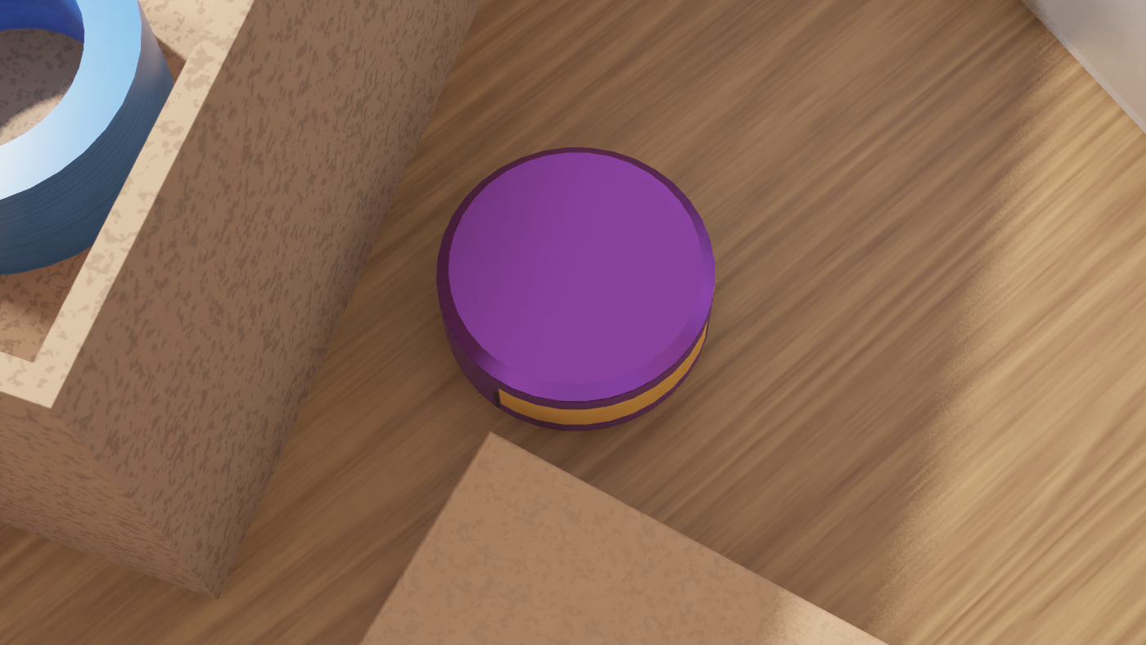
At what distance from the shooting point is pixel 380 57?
1.660 feet

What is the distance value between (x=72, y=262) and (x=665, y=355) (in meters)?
0.199

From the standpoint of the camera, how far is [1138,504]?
525mm

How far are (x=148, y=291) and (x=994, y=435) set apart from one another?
271mm

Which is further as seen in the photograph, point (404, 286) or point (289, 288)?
point (404, 286)

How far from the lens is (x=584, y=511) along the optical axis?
1.638ft

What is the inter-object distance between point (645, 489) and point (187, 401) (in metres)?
0.154

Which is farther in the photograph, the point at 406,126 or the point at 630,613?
the point at 406,126

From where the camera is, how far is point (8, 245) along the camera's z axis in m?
0.539

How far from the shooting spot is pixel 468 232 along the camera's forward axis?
1.722ft

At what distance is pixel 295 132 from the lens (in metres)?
0.455

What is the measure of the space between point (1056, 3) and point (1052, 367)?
122mm

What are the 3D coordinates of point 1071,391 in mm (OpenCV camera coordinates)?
(156, 22, 539)

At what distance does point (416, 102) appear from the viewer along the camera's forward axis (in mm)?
558

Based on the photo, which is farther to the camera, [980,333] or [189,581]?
[980,333]

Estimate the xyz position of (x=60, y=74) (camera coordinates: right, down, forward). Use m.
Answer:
(-0.175, -0.085, 0.586)

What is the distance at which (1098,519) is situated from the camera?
52.3 centimetres
